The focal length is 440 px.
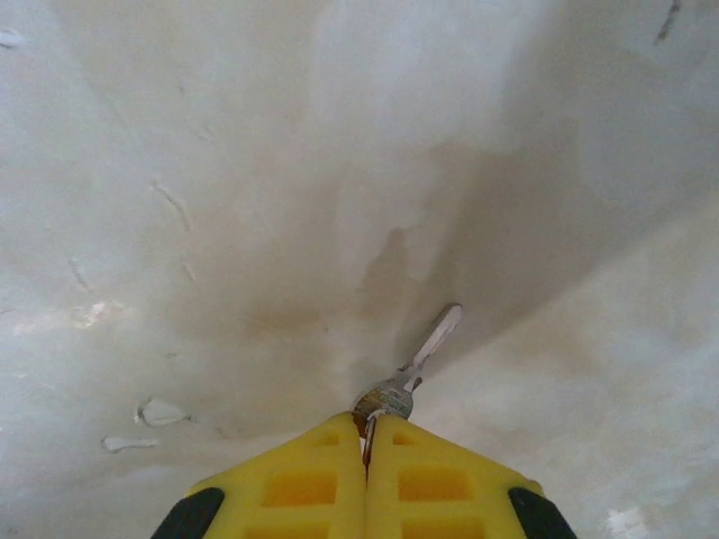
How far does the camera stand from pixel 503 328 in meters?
0.098

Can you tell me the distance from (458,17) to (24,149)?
70 mm

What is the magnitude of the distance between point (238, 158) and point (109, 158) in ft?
0.064

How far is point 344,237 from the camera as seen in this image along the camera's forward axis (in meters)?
0.081

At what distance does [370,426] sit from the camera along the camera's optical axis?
0.086 m

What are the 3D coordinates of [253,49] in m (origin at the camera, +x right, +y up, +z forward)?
(-0.016, 0.034, 0.066)

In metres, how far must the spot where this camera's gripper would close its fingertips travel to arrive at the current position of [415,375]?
0.018

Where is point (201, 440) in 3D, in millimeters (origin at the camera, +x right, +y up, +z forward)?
(-34, -36, 94)

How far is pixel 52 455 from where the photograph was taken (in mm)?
89

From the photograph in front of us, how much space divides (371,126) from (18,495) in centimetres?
10.3

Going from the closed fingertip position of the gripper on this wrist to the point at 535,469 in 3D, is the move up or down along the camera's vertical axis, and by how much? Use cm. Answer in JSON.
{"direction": "down", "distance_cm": 1.9}

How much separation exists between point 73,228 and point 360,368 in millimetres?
59

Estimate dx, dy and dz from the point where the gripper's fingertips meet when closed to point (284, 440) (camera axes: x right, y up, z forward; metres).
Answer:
(-0.017, -0.002, 0.006)

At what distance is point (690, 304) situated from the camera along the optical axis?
0.106m

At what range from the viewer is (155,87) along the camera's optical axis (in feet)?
0.215

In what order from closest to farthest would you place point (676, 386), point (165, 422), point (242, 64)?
1. point (242, 64)
2. point (165, 422)
3. point (676, 386)

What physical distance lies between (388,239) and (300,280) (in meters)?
0.018

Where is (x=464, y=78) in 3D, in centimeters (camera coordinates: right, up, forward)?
(1.8, 3.3, 7.3)

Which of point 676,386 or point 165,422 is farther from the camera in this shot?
point 676,386

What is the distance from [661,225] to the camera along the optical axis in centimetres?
9.4

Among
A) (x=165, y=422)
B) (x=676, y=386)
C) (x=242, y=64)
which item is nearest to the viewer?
(x=242, y=64)

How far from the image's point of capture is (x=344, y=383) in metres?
0.095

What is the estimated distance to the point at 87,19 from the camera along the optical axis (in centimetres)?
6.0

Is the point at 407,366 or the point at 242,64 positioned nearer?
the point at 242,64

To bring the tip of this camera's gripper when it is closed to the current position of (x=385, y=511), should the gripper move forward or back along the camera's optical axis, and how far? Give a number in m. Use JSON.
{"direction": "back", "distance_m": 0.035}
